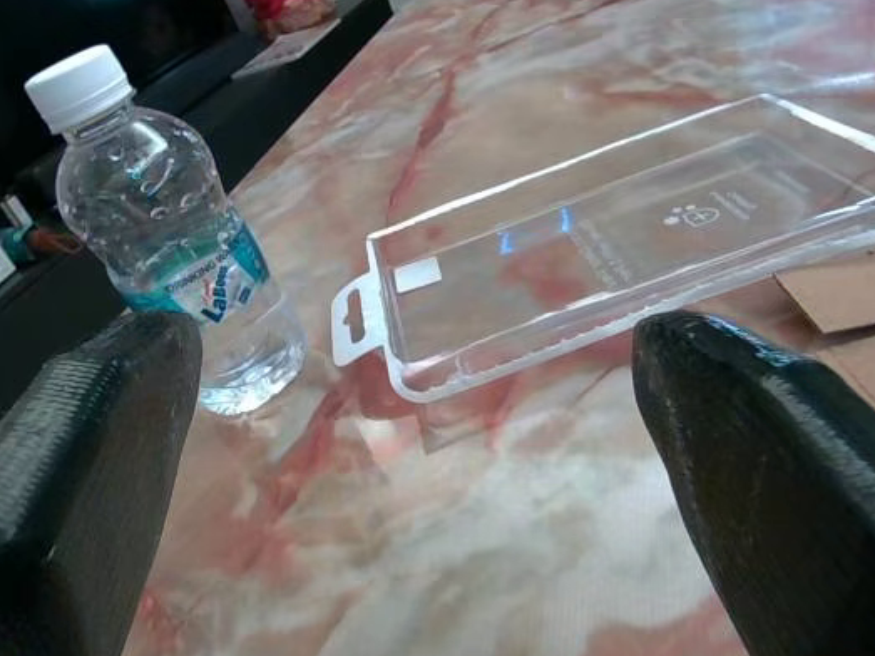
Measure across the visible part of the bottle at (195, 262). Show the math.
Actual size ≈ 13.0 cm
Edge pixels: (49, 69), (286, 382)
Size in pixels = sqrt((286 - 49)^2 + (382 - 69)^2) = 393 px
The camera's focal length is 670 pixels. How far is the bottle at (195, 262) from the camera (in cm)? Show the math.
Depth = focal length * actual size / size in pixels = 670 * 13.0 / 393 = 22.2 cm
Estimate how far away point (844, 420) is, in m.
0.06
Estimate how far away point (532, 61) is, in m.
0.43
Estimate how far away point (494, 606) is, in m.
0.15
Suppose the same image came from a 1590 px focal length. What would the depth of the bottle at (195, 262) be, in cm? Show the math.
Depth = focal length * actual size / size in pixels = 1590 * 13.0 / 393 = 52.6 cm
